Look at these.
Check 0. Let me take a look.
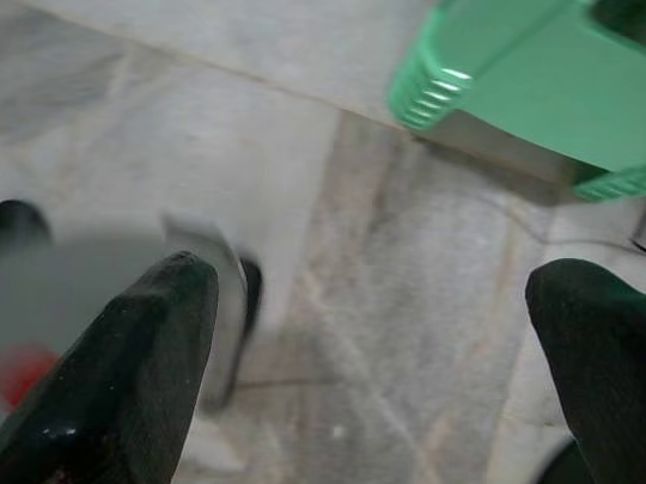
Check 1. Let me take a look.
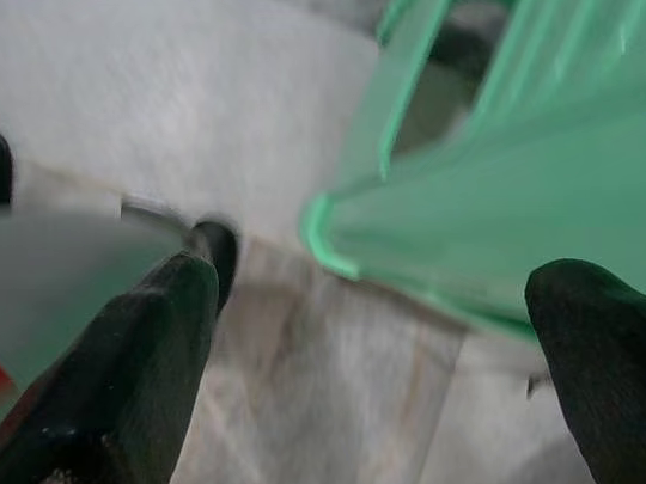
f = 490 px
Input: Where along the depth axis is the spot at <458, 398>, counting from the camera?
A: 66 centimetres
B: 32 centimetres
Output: A: 66 centimetres
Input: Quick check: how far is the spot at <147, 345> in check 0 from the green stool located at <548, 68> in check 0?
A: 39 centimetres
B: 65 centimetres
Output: A: 39 centimetres
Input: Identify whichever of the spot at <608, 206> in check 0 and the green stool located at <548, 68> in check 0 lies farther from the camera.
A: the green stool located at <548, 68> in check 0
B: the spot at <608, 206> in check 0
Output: B: the spot at <608, 206> in check 0
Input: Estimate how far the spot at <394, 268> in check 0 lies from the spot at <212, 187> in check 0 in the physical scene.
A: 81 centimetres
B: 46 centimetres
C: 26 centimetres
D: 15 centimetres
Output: C: 26 centimetres
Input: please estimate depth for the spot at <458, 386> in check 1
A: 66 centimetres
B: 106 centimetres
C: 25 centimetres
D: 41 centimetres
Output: A: 66 centimetres
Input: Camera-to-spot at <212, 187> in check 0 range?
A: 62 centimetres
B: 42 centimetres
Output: A: 62 centimetres
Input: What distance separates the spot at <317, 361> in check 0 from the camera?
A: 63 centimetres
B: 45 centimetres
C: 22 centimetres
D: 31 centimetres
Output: A: 63 centimetres
